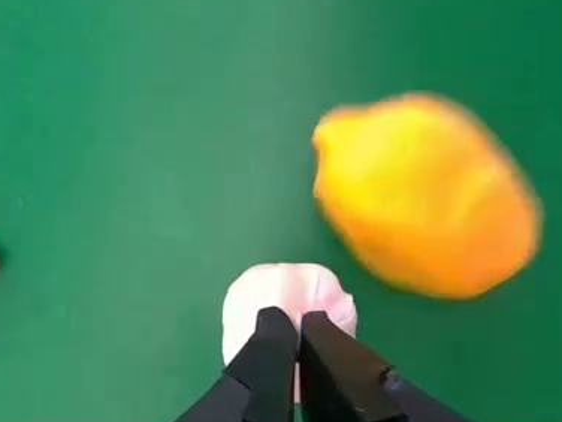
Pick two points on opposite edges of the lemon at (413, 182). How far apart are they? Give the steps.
Real size ≈ 6.6 cm
Edges: (354, 106), (495, 286)
Size in pixels = √((495 - 354)² + (286 - 106)²) = 229 px
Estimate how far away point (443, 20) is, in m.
0.174
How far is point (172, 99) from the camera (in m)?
0.183
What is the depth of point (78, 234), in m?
0.183
